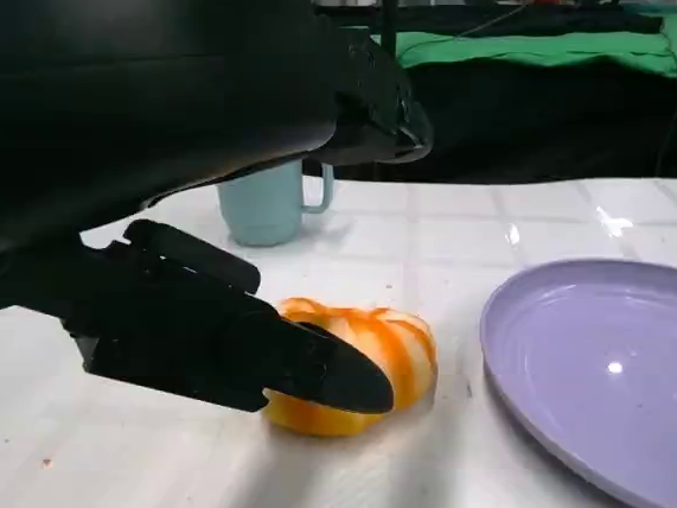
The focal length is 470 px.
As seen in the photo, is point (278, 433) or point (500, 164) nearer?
point (278, 433)

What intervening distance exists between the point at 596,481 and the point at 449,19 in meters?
0.97

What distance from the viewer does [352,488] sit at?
21.2 centimetres

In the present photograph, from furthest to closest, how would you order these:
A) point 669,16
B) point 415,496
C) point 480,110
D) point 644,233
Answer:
point 669,16 > point 480,110 > point 644,233 > point 415,496

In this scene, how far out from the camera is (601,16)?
0.95m

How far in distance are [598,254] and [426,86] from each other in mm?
447

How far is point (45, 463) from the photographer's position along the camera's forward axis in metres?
0.23

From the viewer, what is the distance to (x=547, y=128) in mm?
730

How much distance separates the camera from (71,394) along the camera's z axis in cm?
26.9

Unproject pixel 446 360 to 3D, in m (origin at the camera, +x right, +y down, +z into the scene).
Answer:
(0.066, 0.065, 0.283)

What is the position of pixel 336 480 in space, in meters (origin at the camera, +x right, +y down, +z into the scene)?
(-0.001, 0.106, 0.216)

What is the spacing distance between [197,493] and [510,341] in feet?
0.62

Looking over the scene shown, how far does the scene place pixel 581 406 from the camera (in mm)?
240

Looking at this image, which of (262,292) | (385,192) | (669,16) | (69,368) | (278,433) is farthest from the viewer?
(669,16)

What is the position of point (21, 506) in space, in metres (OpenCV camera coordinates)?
(-0.145, 0.116, 0.210)

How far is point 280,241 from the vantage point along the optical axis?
418 millimetres

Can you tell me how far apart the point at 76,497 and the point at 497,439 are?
20.3 centimetres

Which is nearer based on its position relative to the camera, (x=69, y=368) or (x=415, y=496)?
(x=415, y=496)

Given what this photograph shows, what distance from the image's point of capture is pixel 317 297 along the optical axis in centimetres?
34.7

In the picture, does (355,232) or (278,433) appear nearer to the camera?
(278,433)

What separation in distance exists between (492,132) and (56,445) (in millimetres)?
702

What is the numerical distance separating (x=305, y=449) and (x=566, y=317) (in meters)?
0.18

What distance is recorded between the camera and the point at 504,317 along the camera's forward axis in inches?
11.15
